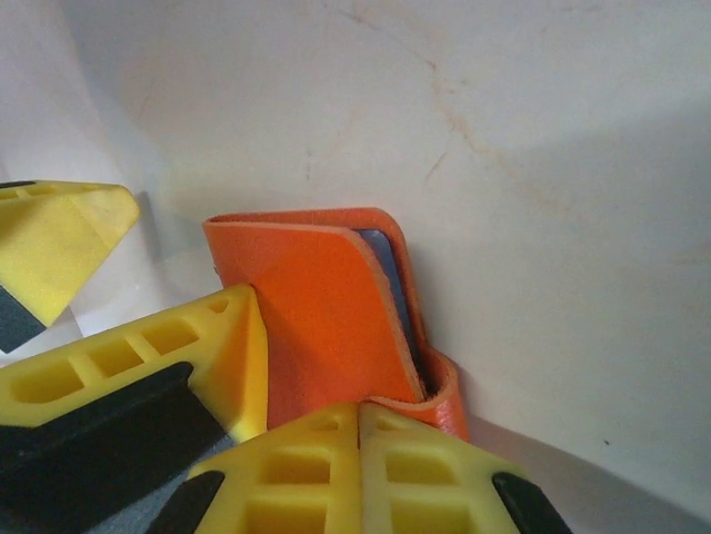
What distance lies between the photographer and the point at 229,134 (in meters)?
0.116

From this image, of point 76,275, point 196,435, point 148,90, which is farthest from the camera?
point 76,275

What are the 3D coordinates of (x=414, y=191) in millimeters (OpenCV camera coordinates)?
(11, -13, 78)

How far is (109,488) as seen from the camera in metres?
0.076

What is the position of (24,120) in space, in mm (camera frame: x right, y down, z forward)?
(-243, -108, 320)

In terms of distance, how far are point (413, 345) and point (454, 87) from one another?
0.163ft

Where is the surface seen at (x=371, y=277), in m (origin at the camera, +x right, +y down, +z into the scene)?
(0.003, 0.002, 0.079)

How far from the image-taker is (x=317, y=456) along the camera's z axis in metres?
0.072

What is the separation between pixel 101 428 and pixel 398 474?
0.050 metres

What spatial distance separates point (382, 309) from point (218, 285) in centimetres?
9.9

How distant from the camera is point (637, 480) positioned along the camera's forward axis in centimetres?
6.8

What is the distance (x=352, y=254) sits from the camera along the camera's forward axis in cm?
8.0

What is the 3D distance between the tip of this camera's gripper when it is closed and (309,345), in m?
0.021

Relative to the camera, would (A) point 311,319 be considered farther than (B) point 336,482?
Yes

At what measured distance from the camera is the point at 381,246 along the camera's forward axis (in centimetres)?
8.4

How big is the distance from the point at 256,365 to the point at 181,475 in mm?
28

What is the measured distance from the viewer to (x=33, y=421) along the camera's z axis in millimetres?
71

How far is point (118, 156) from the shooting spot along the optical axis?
0.190 metres

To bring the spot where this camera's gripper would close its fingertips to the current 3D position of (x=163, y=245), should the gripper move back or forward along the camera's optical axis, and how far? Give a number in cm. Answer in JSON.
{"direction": "forward", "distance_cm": 9.7}

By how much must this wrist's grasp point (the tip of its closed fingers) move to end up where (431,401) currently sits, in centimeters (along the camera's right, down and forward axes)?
(1.3, -0.9, -1.3)

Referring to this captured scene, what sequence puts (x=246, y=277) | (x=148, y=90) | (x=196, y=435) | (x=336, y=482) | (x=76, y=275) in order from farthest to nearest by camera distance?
(x=76, y=275) > (x=148, y=90) > (x=246, y=277) > (x=196, y=435) > (x=336, y=482)

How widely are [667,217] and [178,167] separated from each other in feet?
0.459

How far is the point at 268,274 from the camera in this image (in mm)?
105

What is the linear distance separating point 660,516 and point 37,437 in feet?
0.323

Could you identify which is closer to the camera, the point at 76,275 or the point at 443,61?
the point at 443,61

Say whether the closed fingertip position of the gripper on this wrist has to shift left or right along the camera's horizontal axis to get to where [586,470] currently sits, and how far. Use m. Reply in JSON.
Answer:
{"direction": "right", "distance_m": 0.038}

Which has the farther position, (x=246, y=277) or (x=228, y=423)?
(x=246, y=277)
